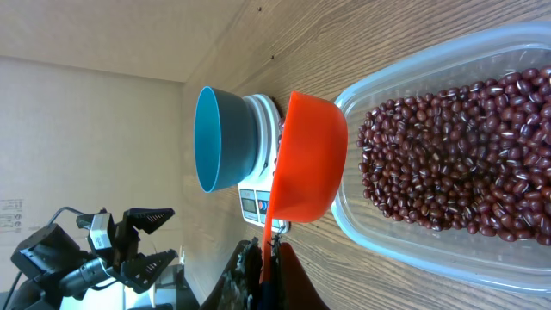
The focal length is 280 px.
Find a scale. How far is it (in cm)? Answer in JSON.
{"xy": [255, 186], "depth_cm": 46.5}
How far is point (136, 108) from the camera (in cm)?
108.1
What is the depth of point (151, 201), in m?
1.141
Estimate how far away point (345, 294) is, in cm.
30.8
